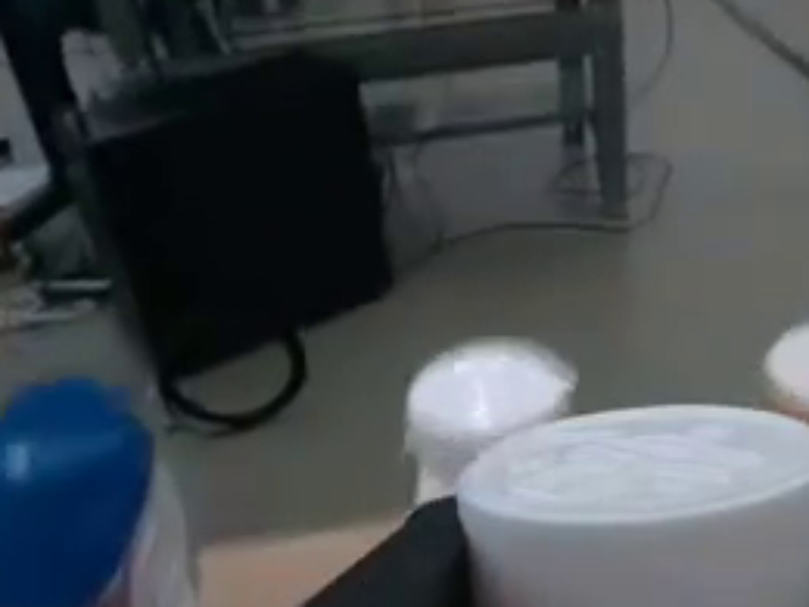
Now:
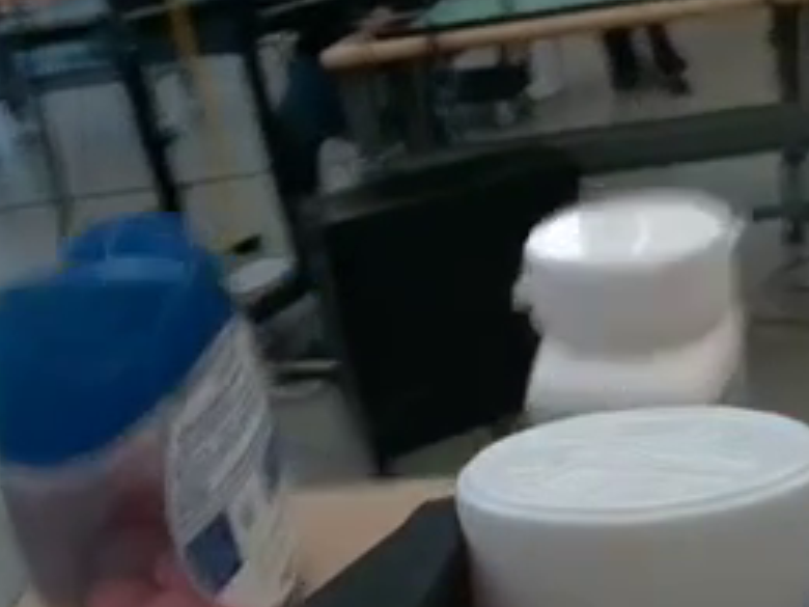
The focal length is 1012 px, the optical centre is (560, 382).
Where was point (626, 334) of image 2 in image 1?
hidden
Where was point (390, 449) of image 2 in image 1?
[176, 371]
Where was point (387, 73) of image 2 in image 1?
out of view
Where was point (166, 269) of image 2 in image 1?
[108, 441]
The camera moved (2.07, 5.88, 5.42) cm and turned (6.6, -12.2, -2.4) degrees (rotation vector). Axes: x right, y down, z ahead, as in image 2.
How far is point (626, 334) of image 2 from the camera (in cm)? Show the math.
Match in image 1: hidden, so can't triangulate
Depth: about 18.3 cm
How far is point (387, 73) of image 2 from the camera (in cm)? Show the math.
Match in image 1: out of view, so can't triangulate
Depth: about 236.1 cm
